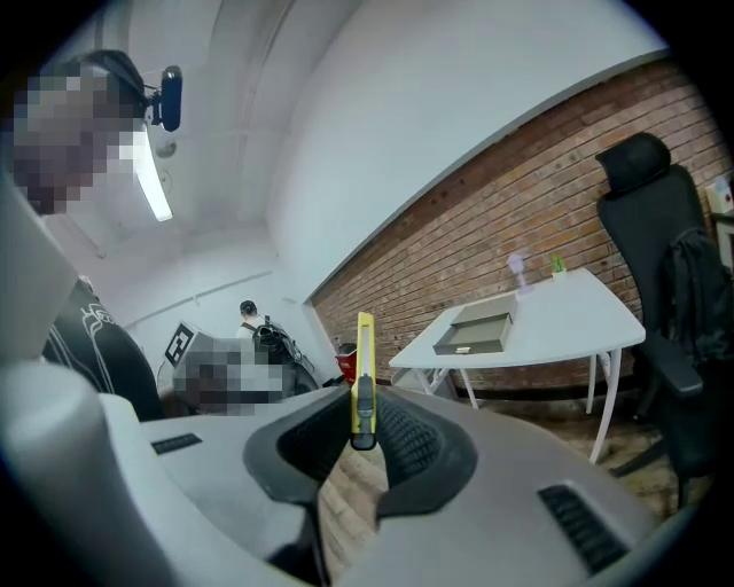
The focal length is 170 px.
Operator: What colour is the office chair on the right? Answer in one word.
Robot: Black
Operator: What's the camera depth reading for the yellow utility knife @ (362,374)?
Robot: Depth: 110 mm.
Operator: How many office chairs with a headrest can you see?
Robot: Just one
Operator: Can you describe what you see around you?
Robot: I'm holding a yellow utility knife between my gripper's dark, textured fingers in a room with a brick and white wall. To the right is a white table with a shallow open tray and a small green plant on it, next to a black office chair with a headrest. On the left, someone is close to the camera, and another person wearing a cap and a backpack is further back.
Operator: Along the viewing direction, how far away is the point @ (474,331)?
Robot: About 556 mm from the camera.
